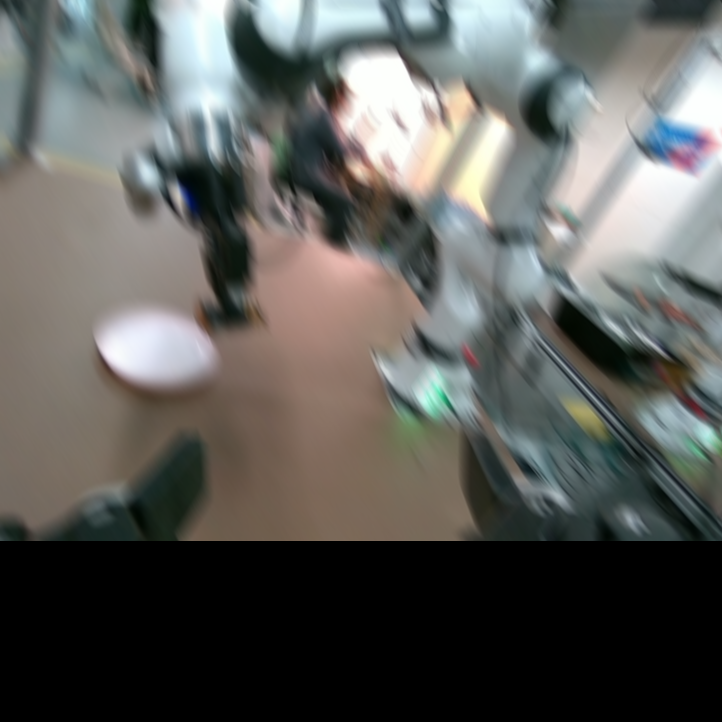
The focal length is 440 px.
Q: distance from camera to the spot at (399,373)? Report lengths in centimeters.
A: 97.9
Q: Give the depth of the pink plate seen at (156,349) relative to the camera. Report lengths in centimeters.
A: 74.0
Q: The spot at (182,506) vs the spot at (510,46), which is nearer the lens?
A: spot at (182,506)
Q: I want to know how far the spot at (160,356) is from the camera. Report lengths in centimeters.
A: 73.1
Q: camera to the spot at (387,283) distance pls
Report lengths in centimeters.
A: 150.2
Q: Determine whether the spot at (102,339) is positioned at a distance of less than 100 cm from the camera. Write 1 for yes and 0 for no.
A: 1
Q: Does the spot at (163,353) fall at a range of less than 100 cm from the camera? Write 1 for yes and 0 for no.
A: 1
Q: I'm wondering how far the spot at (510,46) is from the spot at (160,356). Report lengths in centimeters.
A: 71.1
